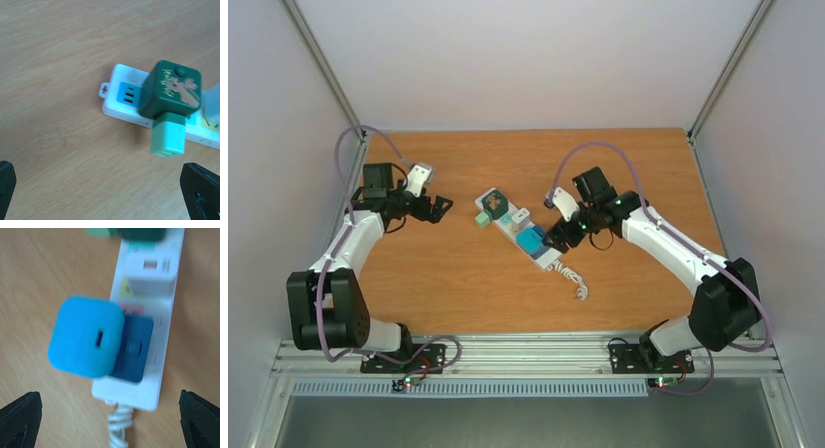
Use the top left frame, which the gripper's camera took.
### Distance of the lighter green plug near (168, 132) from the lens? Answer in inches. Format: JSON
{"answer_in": 7.7}

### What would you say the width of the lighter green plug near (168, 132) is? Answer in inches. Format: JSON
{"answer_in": 1.5}

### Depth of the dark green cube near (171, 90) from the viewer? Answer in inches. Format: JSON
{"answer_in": 7.7}

